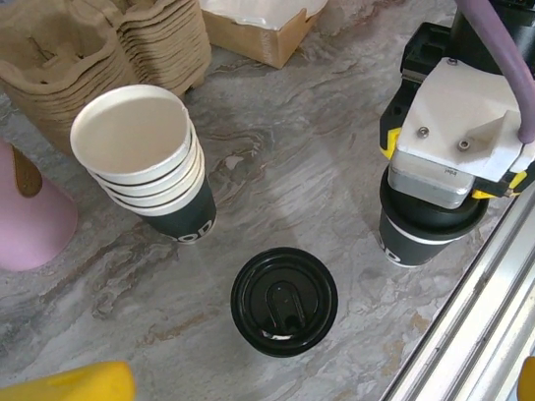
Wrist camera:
After rotating the image 180 degrees, would the black lid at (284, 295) be shown lower than the pink cup? no
Suppose a grasp at the current spot misses the pink cup. Seen from the camera, which side of the pink cup did the empty grasp land on, right or left? right
Suppose a calibration error shifted a marker from the pink cup to the black lid. In which direction is the shift, right or left? right
Ranking the objects by how close they appear to the image's bottom edge, closest first, does the pink cup rank above the black lid? no
